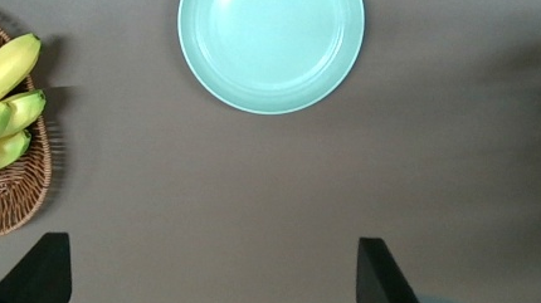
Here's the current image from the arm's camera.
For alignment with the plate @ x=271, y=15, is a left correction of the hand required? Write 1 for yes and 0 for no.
0
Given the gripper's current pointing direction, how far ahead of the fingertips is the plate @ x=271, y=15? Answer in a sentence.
Projected onto the approach axis, the distance from the fingertips to the plate @ x=271, y=15 comes to 0.382 m.
